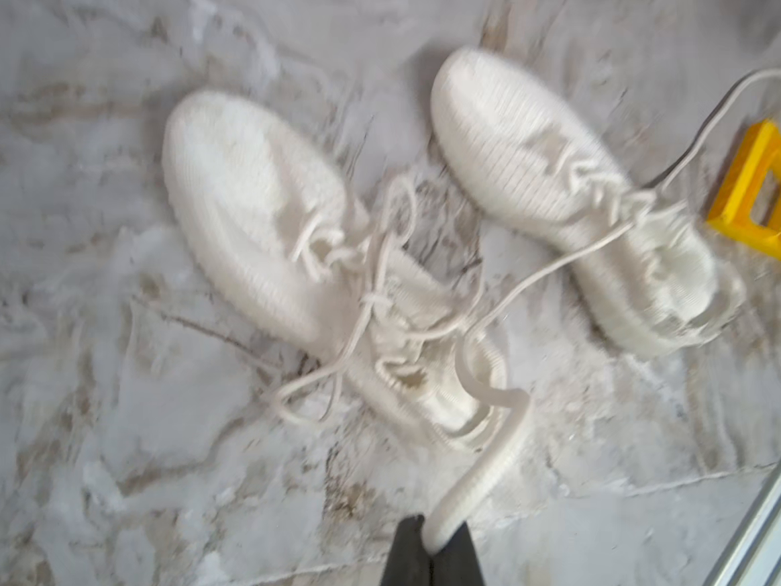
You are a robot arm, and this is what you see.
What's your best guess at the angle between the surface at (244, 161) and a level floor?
5 degrees

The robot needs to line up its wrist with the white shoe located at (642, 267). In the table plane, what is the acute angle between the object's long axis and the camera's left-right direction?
42 degrees

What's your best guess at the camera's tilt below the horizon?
79 degrees

